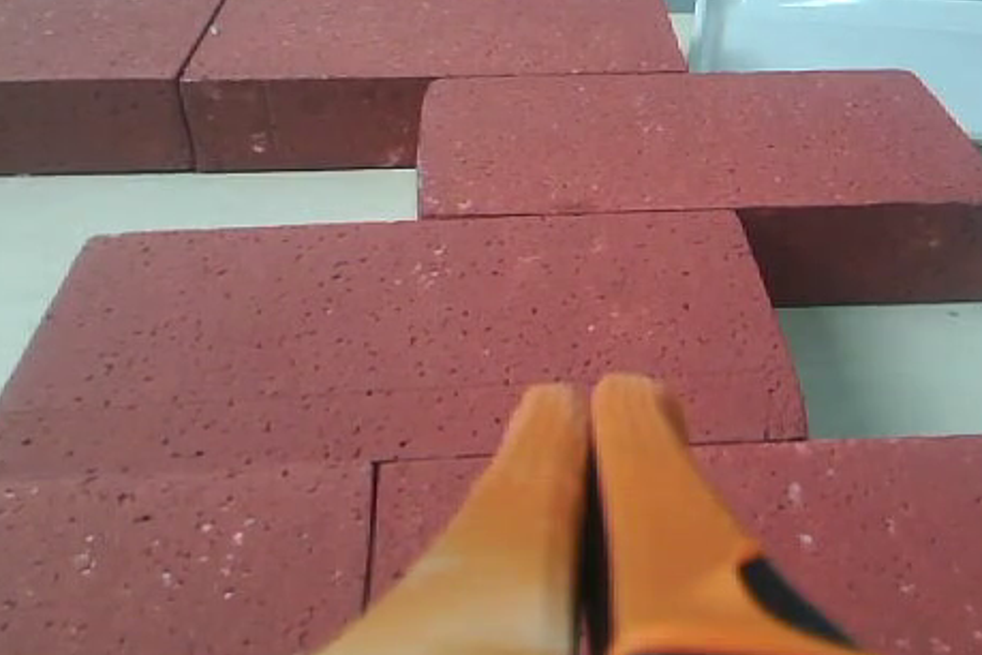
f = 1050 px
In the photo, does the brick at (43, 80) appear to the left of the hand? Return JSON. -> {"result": true}
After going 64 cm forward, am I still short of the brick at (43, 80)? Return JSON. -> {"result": false}
